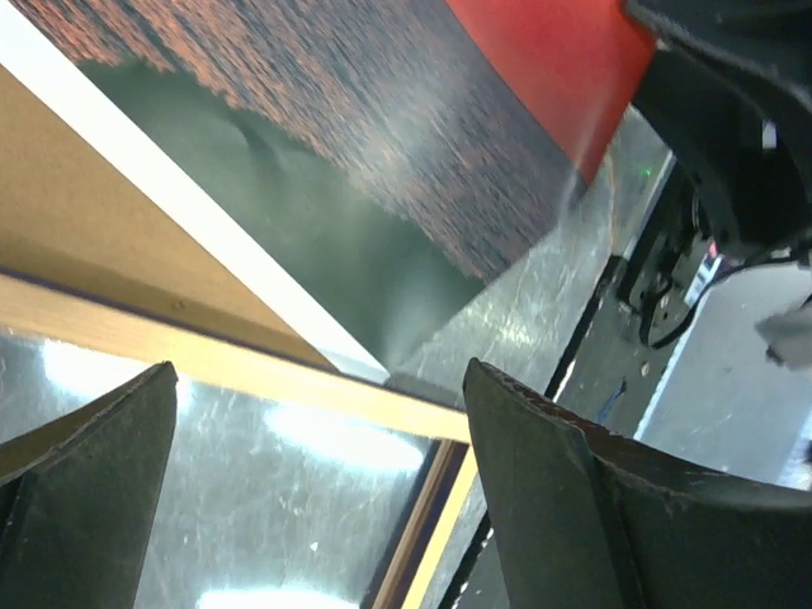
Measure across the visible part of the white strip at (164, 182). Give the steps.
True span ~ 1.6 cm
Edges: (150, 198), (179, 167)
Span in pixels = sqrt((179 - 150)**2 + (198 - 167)**2) = 42 px
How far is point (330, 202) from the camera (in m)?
0.243
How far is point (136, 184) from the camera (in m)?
0.200
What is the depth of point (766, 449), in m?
0.581
